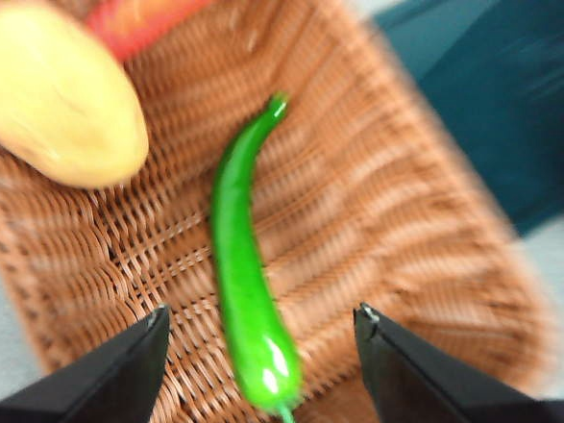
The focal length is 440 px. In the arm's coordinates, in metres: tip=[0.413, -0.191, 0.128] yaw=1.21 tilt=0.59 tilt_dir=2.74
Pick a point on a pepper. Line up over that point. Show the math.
Pepper: at (244, 280)
Spot straight below the gripper: (259, 325)
Error right in the image: about -0.007 m
Error up in the image: about 0.022 m
Image right, in the arm's axes = (cos(yaw), sin(yaw)) = (cos(1.21), sin(1.21)) = (0.353, 0.936)
Image up, in the arm's axes = (-sin(yaw), cos(yaw)) = (-0.936, 0.353)
Move = error right * image right + error up * image up = -0.007 * (0.353, 0.936) + 0.022 * (-0.936, 0.353) = (-0.023, 0.001) m
Goal = tip + move = (0.413, -0.191) + (-0.023, 0.001) = (0.390, -0.190) m
Distance to move = sqrt((-0.023)^2 + 0.001^2) = 0.023 m
Lined up before the move (within 0.02 m)? 0.023 >= 0.02, so no
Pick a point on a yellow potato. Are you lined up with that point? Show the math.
Yellow potato: at (50, 97)
Spot straight below the gripper: (259, 325)
Error right in the image: about -0.089 m
Error up in the image: about 0.096 m
Image right, in the arm's axes = (cos(yaw), sin(yaw)) = (cos(1.21), sin(1.21)) = (0.353, 0.936)
Image up, in the arm's axes = (-sin(yaw), cos(yaw)) = (-0.936, 0.353)
Move = error right * image right + error up * image up = -0.089 * (0.353, 0.936) + 0.096 * (-0.936, 0.353) = (-0.121, -0.049) m
Goal = tip + move = (0.413, -0.191) + (-0.121, -0.049) = (0.292, -0.240) m
Distance to move = sqrt((-0.121)^2 + (-0.049)^2) = 0.131 m
Lined up (within 0.02 m)? 0.131 >= 0.02, so no
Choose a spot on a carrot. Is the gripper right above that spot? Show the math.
Carrot: at (135, 16)
Spot straight below the gripper: (259, 325)
Error right in the image: about -0.064 m
Error up in the image: about 0.160 m
Image right, in the arm's axes = (cos(yaw), sin(yaw)) = (cos(1.21), sin(1.21)) = (0.353, 0.936)
Image up, in the arm's axes = (-sin(yaw), cos(yaw)) = (-0.936, 0.353)
Move = error right * image right + error up * image up = -0.064 * (0.353, 0.936) + 0.160 * (-0.936, 0.353) = (-0.172, -0.003) m
Goal = tip + move = (0.413, -0.191) + (-0.172, -0.003) = (0.241, -0.194) m
Distance to move = sqrt((-0.172)^2 + (-0.003)^2) = 0.172 m
Lined up (within 0.02 m)? 0.172 >= 0.02, so no
